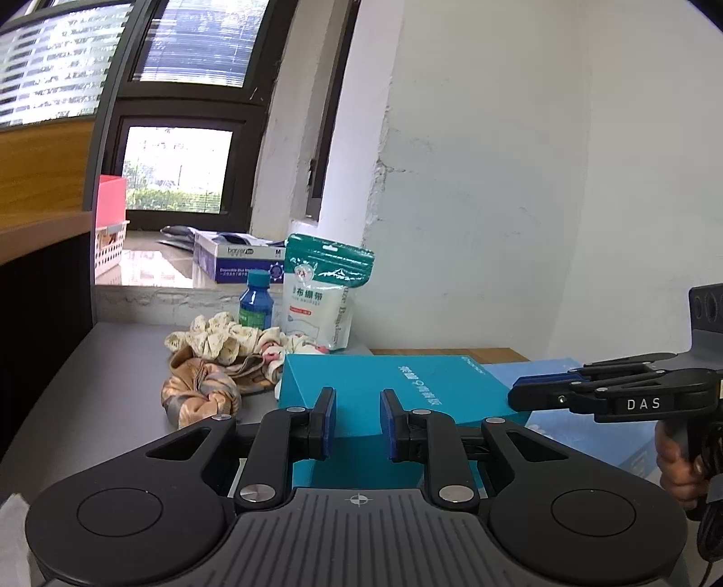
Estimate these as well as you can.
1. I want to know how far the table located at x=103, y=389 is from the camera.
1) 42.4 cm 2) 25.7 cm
2) 25.7 cm
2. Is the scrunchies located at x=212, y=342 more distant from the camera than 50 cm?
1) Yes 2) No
2) No
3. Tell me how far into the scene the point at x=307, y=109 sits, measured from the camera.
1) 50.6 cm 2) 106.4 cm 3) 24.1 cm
2) 106.4 cm
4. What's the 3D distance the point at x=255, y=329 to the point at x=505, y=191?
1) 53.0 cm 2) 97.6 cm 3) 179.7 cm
1) 53.0 cm
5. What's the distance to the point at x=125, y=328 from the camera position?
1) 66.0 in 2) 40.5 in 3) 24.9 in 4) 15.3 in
4) 15.3 in
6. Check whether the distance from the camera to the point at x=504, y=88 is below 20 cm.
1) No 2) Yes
1) No
